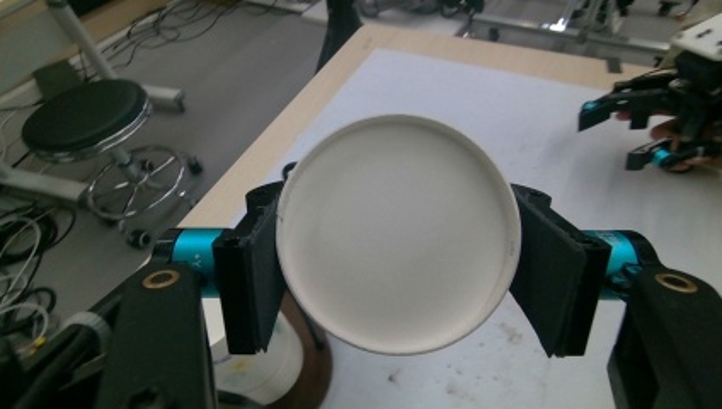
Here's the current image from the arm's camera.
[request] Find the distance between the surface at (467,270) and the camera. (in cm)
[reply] 8 cm
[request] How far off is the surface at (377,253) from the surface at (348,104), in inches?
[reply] 20 in
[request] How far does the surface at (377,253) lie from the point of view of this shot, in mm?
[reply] 82 mm
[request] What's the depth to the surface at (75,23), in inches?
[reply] 56 in
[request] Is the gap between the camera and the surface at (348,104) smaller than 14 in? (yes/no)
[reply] No
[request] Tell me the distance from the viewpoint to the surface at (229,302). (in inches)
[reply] 3 in
